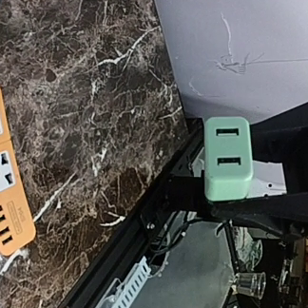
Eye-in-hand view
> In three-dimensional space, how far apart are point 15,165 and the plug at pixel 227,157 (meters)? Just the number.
0.211
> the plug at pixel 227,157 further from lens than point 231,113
no
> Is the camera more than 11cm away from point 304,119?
yes
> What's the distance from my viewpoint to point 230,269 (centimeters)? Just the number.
93.1
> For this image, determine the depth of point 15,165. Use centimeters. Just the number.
29.5
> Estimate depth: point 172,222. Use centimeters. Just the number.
60.8
